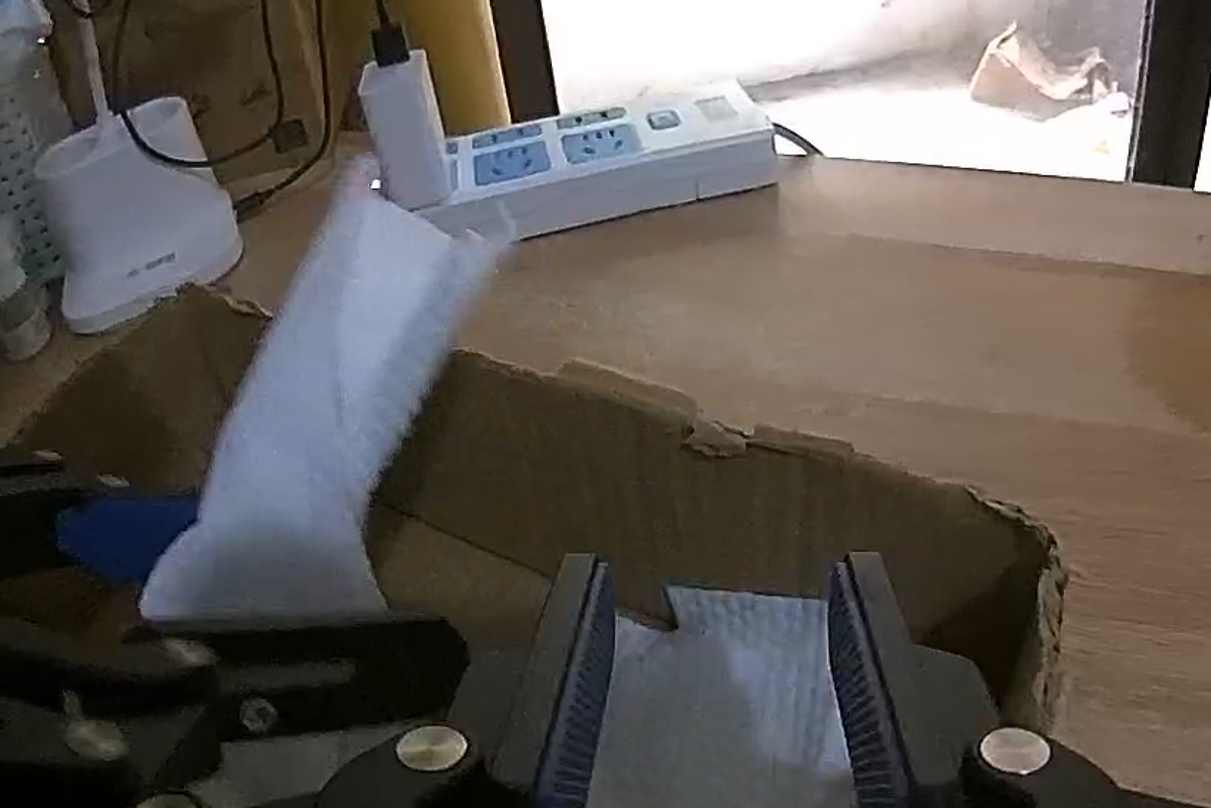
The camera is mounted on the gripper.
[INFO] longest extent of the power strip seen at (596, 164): 14.5 cm
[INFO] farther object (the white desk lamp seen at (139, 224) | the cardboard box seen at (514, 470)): the white desk lamp
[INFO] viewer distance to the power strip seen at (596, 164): 38.8 cm
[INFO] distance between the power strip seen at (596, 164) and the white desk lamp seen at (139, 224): 24.2 cm
